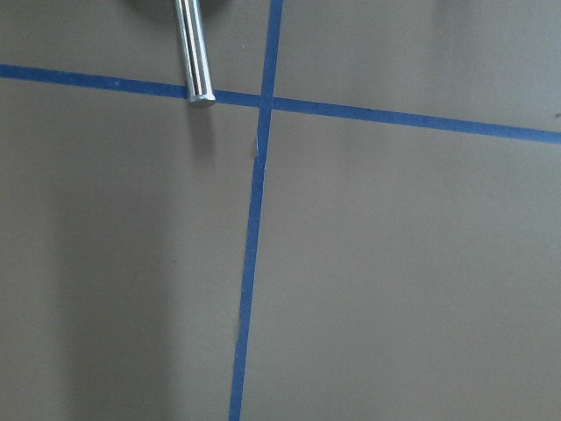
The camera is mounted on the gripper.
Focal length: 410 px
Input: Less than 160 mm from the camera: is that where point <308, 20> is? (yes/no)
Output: No
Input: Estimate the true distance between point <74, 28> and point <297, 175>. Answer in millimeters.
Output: 207 mm
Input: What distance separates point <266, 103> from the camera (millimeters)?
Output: 331 mm
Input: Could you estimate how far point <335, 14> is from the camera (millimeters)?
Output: 330 mm
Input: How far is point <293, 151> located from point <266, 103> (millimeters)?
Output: 45 mm
